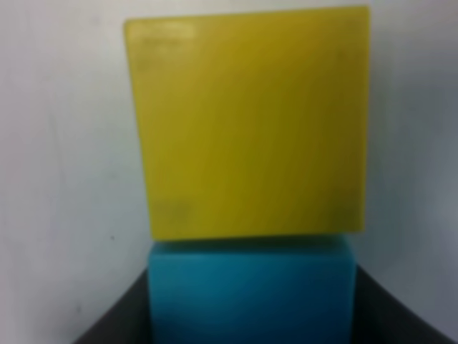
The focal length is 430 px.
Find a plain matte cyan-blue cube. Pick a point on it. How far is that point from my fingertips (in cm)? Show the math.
Where the fingertips would meet: at (239, 281), depth ≈ 12.0 cm
Plain matte cyan-blue cube: at (250, 294), depth ≈ 9.1 cm
Ahead = object depth - fingertip depth = 9.1 - 12.0 = -2.9 cm
Right of the fingertips ≈ 0.2 cm
Down from the fingertips ≈ -0.5 cm
Straight-line distance = sqrt(ahead^2 + right^2 + down^2) = sqrt((-2.9)^2 + 0.2^2 + (-0.5)^2) = 2.9 cm
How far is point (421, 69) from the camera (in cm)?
11.0
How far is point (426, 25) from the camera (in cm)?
10.7
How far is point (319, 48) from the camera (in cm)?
7.7
